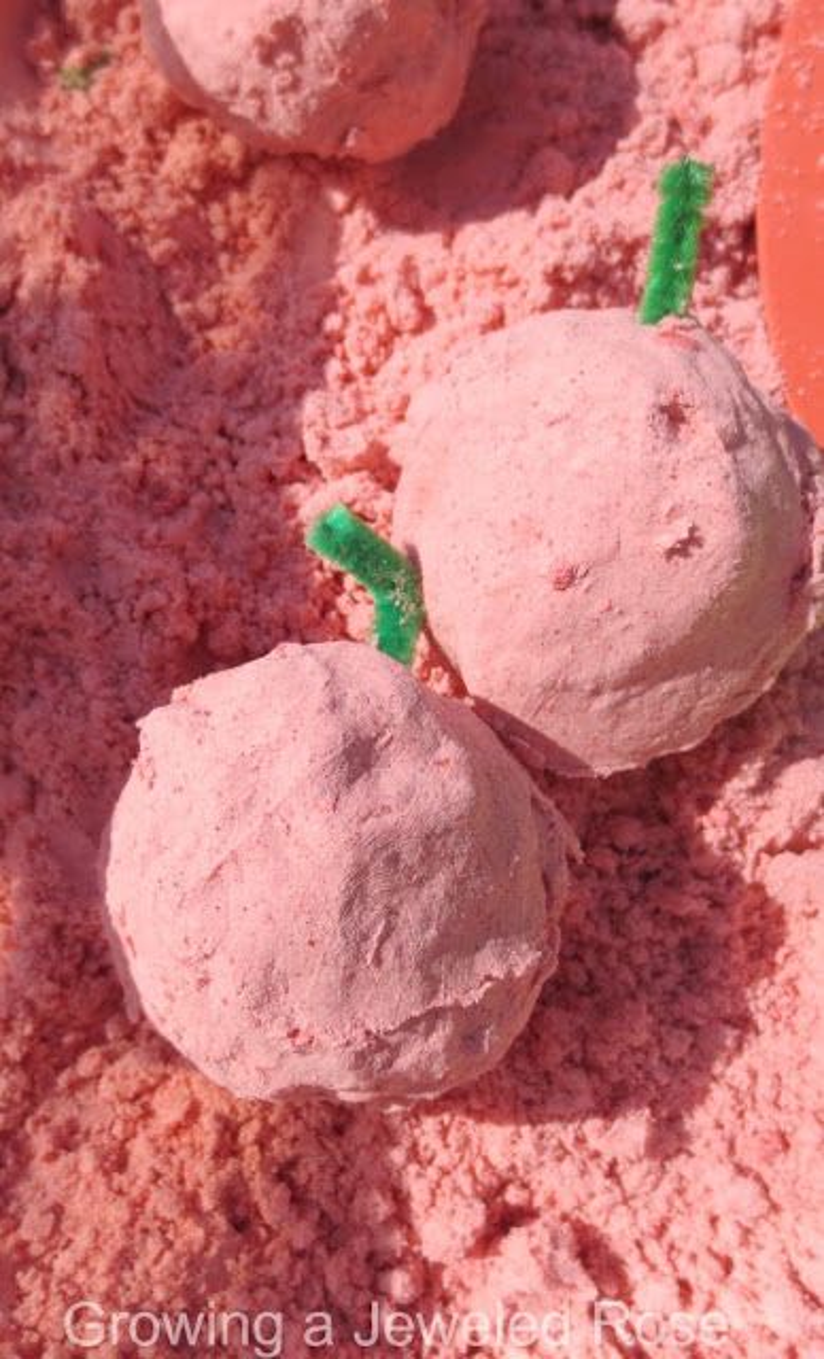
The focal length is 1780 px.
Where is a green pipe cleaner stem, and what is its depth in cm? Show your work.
Position in the image: (676, 241)
Endpoints: (655, 323), (691, 162)
Apparent size = √((691 − 655)² + (323 − 162)²) = 165 px
Physical size ≈ 2.4 cm
Distance from the camera = focal length × physical size ÷ apparent size = 1780 × 2.4 ÷ 165 = 25.9 cm
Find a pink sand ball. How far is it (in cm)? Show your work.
Position in the image: (330, 880)
Endpoints: (151, 714), (508, 1045)
Apparent size = √((508 − 151)² + (1045 − 714)²) = 487 px
Physical size ≈ 6.1 cm
Distance from the camera = focal length × physical size ÷ apparent size = 1780 × 6.1 ÷ 487 = 22.3 cm
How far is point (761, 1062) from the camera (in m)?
0.26
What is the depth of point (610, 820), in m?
0.27
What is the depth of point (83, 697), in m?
0.26
